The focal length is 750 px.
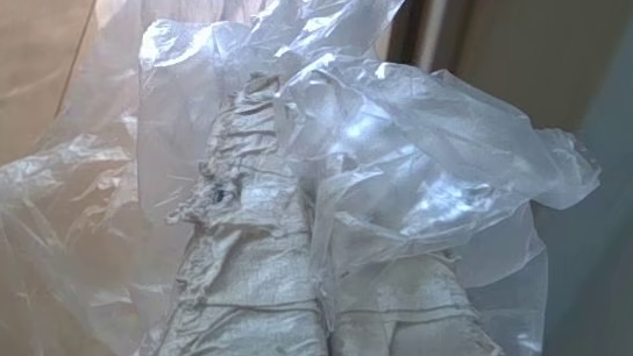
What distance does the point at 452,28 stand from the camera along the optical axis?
0.389 meters

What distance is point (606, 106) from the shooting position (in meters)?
0.432

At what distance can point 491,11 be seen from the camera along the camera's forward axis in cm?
36.9

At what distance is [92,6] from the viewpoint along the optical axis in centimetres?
110.2

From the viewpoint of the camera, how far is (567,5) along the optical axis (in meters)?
0.366

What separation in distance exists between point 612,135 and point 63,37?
32.45 inches

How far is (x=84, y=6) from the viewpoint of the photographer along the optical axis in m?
1.097

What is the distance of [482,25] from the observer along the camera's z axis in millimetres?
377

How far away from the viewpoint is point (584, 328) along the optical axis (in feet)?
1.878

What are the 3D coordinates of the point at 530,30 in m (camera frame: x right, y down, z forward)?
(0.103, -0.073, 0.378)

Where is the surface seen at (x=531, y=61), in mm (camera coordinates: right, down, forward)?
(108, -60, 394)

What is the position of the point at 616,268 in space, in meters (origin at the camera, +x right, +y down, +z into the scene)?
(0.196, 0.059, 0.522)

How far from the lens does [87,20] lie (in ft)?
3.570

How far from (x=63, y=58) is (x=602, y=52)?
2.684ft
